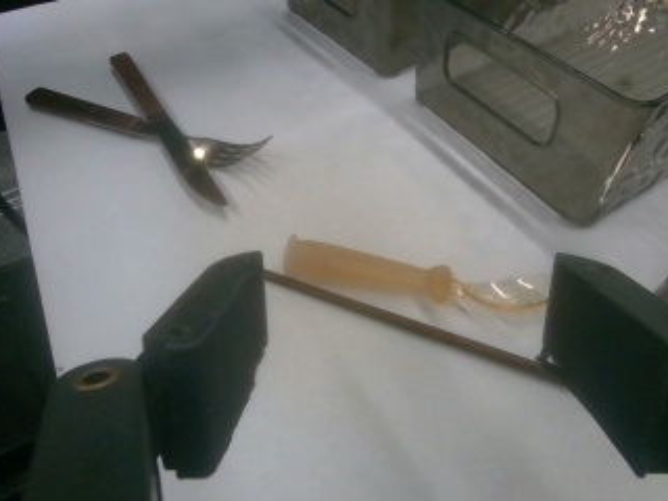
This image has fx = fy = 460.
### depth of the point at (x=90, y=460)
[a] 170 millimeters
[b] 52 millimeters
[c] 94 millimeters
b

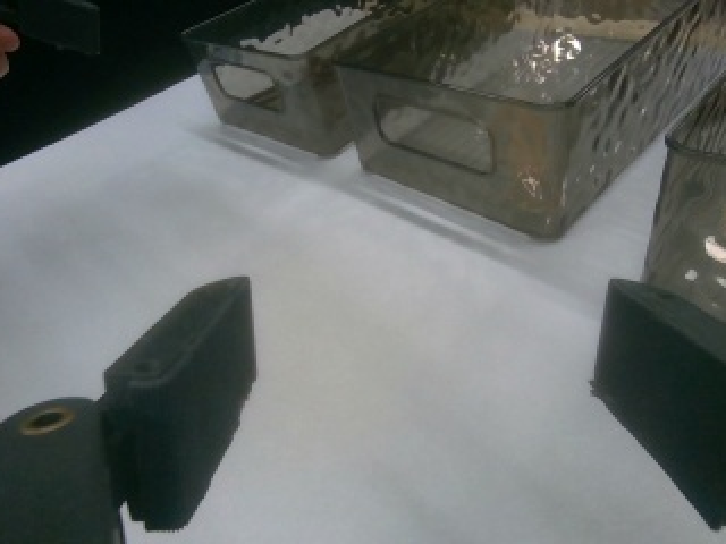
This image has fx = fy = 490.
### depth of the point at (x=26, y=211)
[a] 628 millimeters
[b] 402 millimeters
b

